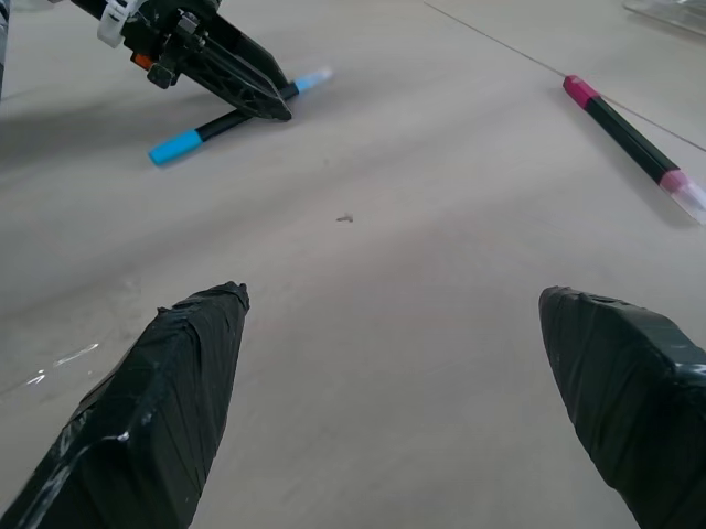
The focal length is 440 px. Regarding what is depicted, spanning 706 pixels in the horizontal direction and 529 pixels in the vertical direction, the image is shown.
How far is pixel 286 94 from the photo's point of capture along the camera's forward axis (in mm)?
298

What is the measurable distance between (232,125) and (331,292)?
0.513ft

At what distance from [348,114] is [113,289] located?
181 millimetres

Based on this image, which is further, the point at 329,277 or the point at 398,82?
the point at 398,82

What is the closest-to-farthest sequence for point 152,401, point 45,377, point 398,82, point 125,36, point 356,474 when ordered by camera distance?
point 152,401 → point 356,474 → point 45,377 → point 125,36 → point 398,82

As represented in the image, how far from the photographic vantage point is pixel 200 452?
0.234ft

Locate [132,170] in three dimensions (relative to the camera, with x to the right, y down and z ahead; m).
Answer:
(-0.135, -0.059, 0.270)

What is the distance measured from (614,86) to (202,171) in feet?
0.91

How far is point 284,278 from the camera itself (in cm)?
20.2

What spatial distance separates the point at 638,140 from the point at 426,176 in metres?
0.12

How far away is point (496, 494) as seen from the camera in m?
0.11

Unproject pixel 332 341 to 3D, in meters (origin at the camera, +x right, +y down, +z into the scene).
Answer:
(-0.006, 0.032, 0.177)

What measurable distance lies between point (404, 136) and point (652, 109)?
0.513ft

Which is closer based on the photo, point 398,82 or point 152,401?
point 152,401

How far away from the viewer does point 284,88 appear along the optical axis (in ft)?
0.97

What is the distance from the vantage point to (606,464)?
73 millimetres

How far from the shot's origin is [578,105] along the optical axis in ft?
0.92

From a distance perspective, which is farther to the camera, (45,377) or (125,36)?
(125,36)

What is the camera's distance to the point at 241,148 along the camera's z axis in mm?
275

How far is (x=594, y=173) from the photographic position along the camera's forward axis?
0.23 m

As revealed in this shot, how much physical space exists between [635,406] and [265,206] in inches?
7.85

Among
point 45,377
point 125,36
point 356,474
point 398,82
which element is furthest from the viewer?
point 398,82

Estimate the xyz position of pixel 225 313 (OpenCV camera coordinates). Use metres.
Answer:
(-0.025, 0.010, 0.089)
